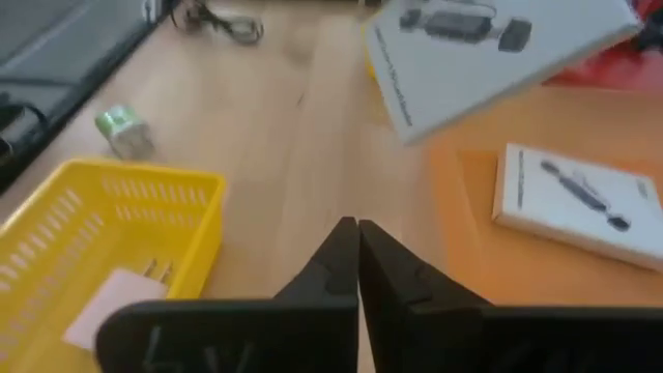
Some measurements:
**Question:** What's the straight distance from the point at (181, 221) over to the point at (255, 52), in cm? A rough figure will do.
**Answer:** It comes to 28 cm.

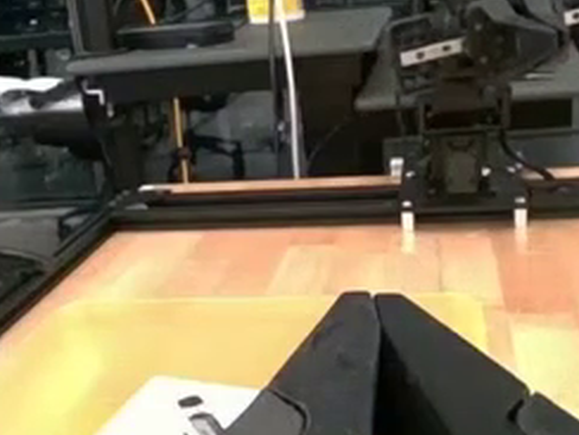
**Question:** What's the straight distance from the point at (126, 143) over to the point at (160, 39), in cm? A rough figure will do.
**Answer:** It comes to 17 cm.

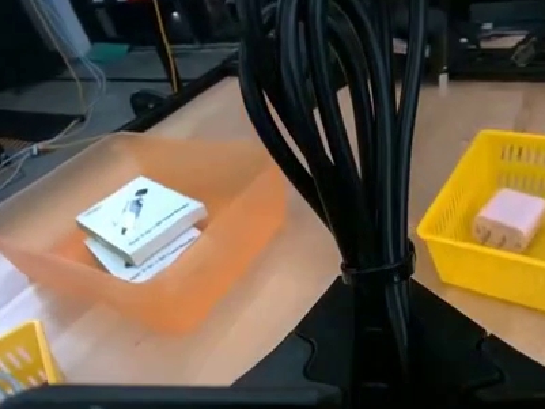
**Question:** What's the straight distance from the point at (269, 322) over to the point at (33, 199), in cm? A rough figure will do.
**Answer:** It comes to 31 cm.

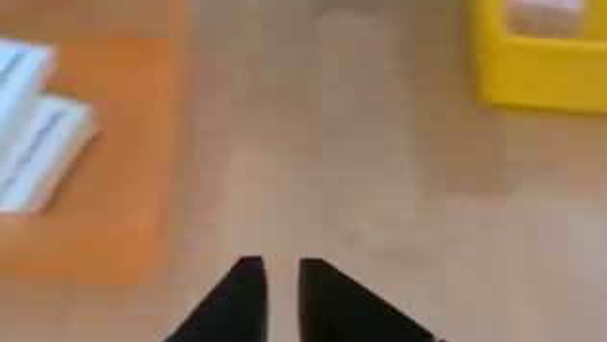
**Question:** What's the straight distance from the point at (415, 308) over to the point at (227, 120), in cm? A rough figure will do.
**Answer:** It comes to 14 cm.

